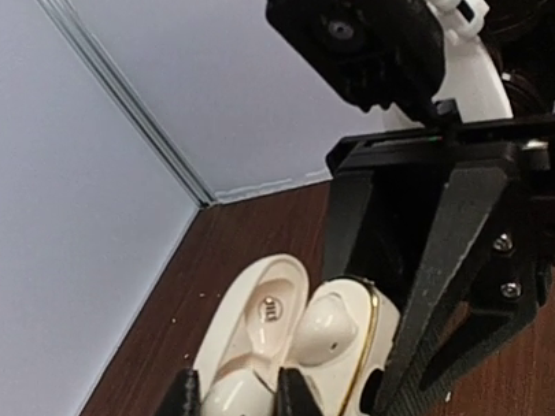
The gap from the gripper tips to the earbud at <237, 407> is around 0.4 inches.
